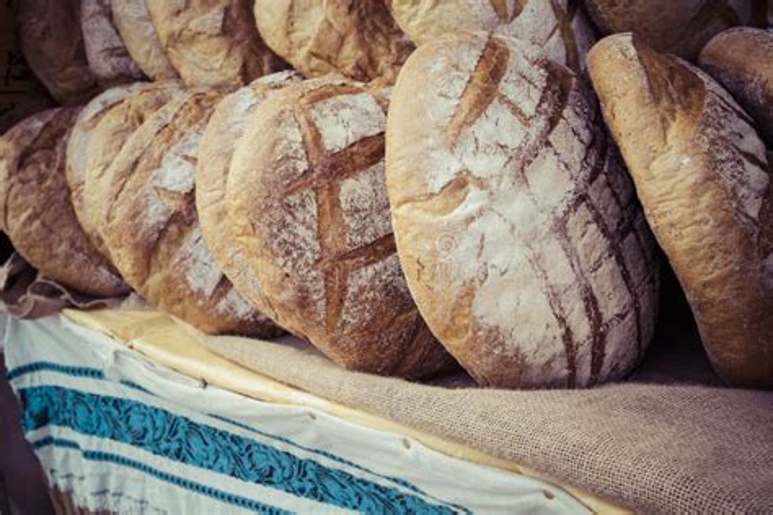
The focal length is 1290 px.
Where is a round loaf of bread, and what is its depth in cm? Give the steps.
Pixel: (517, 215)
Endpoints: (442, 39), (586, 385)
Span in pixels = sqrt((586 - 442)**2 + (385 - 39)**2) = 375 px
Real span ~ 33.3 cm
Distance from the camera = focal length * real span / span in pixels = 1290 * 33.3 / 375 = 114.6 cm
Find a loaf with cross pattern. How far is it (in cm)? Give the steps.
Pixel: (328, 228)
Endpoints: (286, 88), (374, 372)
Span in pixels = sqrt((374 - 286)**2 + (372 - 88)**2) = 297 px
Real span ~ 28.7 cm
Distance from the camera = focal length * real span / span in pixels = 1290 * 28.7 / 297 = 124.7 cm
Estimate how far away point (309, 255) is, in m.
1.240
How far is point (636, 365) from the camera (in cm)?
122.2
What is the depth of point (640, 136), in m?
1.113
